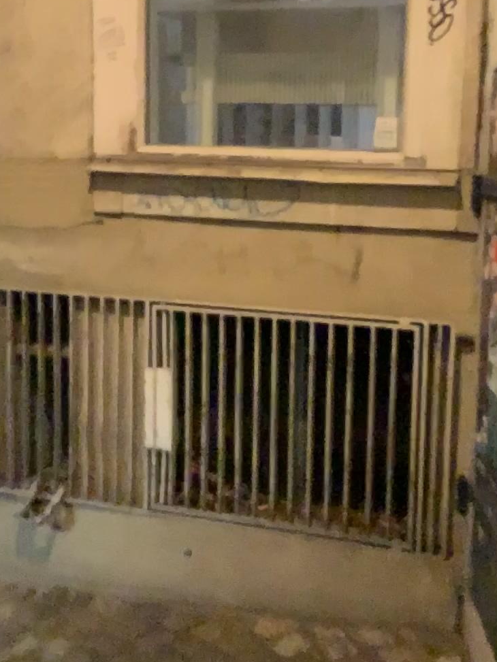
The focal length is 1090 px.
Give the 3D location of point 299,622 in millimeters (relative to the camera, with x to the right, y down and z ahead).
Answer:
(134, 760, 2883)

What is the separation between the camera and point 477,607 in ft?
8.51

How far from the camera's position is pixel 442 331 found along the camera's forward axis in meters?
2.69

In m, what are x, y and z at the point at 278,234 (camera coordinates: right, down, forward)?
(0.08, -0.25, 2.81)

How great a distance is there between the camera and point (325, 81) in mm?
2852

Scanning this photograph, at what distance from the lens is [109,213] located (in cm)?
301

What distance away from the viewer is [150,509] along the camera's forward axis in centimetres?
313

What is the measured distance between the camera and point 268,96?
2895 mm

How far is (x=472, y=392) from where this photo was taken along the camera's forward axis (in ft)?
8.69

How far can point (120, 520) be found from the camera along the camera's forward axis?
315cm

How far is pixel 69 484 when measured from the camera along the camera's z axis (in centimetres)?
322

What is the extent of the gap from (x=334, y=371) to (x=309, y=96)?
2.41 ft

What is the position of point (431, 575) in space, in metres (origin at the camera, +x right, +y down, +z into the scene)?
(0.47, 0.62, 2.78)
